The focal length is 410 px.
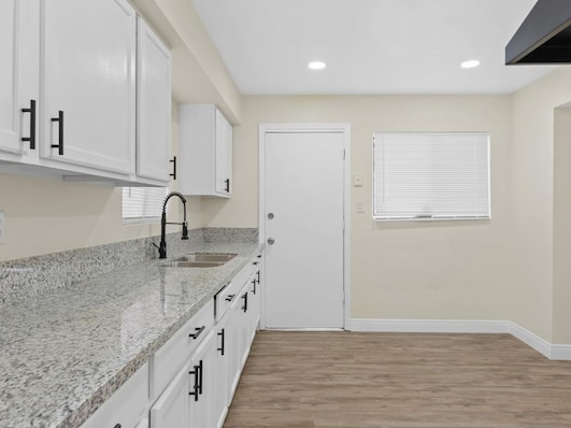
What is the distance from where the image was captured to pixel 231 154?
4.31m

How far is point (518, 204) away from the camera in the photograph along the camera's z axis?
4047 mm

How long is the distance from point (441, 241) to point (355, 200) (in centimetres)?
101

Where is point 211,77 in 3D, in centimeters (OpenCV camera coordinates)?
(-52, -95, 286)

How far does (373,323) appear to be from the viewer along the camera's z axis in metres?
4.30

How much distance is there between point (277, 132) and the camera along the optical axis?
436 cm

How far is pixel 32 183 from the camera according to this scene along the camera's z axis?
5.36ft

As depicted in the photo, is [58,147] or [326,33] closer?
[58,147]

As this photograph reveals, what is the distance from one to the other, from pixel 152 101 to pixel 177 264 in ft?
4.04

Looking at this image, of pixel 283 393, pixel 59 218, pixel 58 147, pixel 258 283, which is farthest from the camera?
pixel 258 283

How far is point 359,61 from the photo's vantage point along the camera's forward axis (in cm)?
335

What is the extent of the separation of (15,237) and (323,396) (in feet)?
6.94

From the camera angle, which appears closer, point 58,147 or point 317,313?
point 58,147

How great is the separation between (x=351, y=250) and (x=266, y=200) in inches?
41.1

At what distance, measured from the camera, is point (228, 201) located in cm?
437

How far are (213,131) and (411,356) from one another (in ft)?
8.48

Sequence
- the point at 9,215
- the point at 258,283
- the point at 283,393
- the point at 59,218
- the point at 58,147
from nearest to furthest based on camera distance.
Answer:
the point at 58,147 → the point at 9,215 → the point at 59,218 → the point at 283,393 → the point at 258,283

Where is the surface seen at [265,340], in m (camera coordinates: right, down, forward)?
(-0.20, 1.23, 4.00)

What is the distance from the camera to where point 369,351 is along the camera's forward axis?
12.1ft

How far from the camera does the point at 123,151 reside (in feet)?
5.45

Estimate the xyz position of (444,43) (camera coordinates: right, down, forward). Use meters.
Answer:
(1.18, -1.26, 2.99)

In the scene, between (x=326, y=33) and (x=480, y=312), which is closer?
(x=326, y=33)

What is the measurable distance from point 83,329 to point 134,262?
1.44 metres
